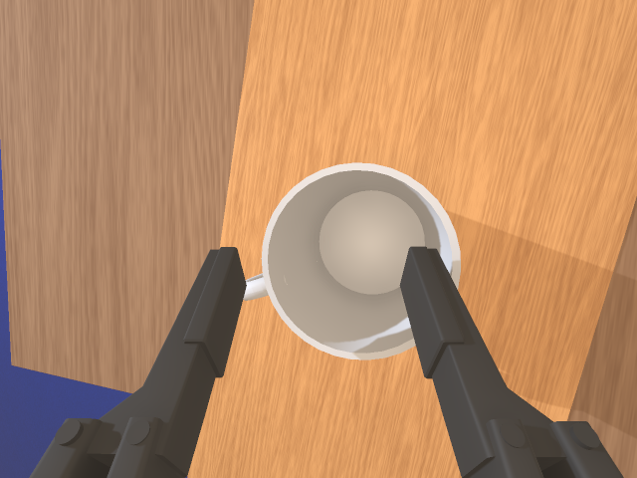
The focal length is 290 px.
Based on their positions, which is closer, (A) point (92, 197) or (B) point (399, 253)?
(B) point (399, 253)

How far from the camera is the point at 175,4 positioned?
0.245 m

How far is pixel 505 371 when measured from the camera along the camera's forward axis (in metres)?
0.204

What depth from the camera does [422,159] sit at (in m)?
0.206

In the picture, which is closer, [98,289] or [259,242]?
[259,242]

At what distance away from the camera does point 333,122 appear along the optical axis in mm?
219

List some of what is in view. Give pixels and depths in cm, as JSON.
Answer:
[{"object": "mug", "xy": [350, 258], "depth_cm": 22.0}]

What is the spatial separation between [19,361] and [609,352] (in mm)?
539

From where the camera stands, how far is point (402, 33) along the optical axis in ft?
0.667

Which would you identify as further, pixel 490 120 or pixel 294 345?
pixel 294 345

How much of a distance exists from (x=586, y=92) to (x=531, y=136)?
0.038 meters

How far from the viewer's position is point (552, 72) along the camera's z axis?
0.604 ft

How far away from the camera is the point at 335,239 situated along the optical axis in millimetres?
222

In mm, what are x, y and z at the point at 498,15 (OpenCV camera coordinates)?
(116, -144, 189)

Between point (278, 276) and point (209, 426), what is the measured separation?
215mm

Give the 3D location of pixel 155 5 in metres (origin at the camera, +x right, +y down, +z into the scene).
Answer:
(-0.139, -0.199, 0.249)

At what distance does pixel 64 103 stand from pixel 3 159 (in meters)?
0.101

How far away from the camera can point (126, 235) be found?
0.275 meters
